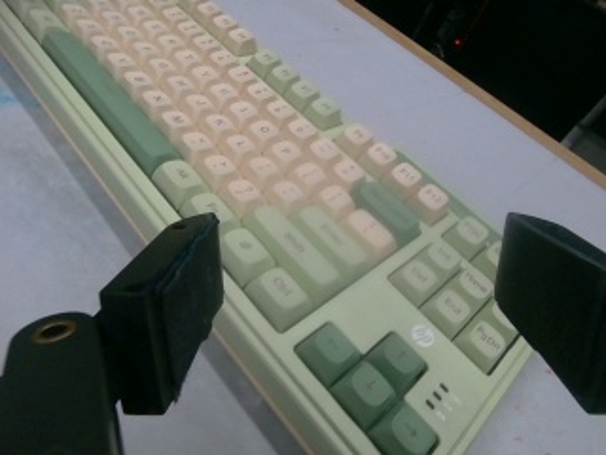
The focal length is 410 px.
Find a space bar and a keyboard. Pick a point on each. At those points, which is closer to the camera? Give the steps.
Space bar: pixel (148, 146), depth ~ 18.8 cm
Keyboard: pixel (370, 338), depth ~ 16.3 cm
Depths: 16.3 < 18.8
Closer: keyboard
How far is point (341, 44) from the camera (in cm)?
42.9
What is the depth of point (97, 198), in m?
0.19
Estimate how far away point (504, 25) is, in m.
1.67
